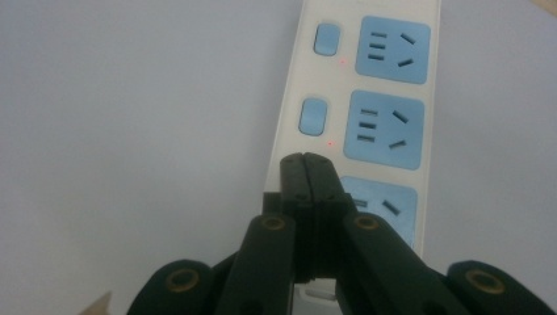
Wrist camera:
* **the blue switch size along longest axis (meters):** 0.018
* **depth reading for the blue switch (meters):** 0.136
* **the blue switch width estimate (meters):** 0.011
